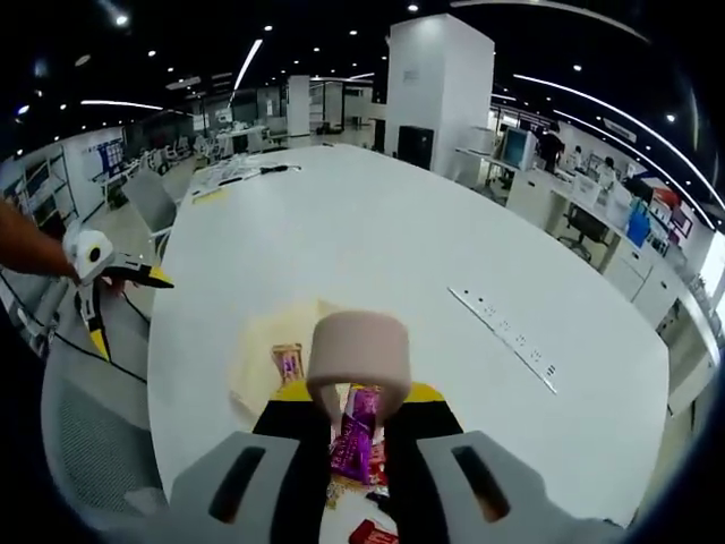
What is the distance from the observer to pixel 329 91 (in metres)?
5.375

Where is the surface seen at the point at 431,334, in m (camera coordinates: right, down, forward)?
(0.116, 0.097, 0.370)

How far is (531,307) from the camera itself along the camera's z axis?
1.358 feet

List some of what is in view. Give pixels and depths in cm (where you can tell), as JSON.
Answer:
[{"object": "tray", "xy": [255, 357], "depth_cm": 30.4}, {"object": "purple wrapped candy", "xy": [360, 436]}, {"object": "flat power strip", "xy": [515, 340], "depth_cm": 35.2}]

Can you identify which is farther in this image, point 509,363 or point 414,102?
point 414,102

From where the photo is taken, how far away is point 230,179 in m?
0.969

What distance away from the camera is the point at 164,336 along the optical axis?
12.78 inches

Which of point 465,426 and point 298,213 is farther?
point 298,213

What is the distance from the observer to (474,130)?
2.061 metres

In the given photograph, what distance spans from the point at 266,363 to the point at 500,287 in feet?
1.565

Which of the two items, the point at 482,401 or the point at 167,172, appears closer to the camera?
the point at 482,401

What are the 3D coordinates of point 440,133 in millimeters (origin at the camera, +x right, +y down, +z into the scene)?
(941, -1655, 2336)

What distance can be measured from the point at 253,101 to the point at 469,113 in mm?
6023

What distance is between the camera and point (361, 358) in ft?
0.200

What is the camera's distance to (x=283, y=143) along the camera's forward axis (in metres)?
5.156

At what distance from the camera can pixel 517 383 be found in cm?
28.8

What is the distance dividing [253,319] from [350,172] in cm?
87.3

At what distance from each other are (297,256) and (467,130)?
10.145ft
